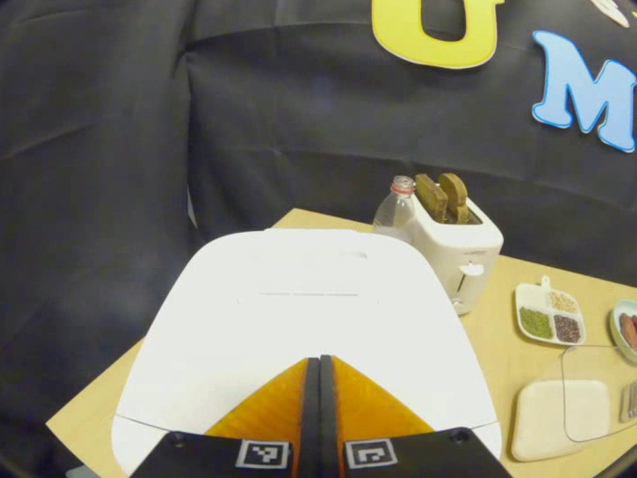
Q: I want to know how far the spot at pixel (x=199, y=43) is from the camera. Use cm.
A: 61
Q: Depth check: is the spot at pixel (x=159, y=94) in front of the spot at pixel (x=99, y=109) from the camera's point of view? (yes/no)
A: no
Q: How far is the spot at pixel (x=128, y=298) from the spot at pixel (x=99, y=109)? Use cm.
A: 60
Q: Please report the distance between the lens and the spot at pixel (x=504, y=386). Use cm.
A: 31
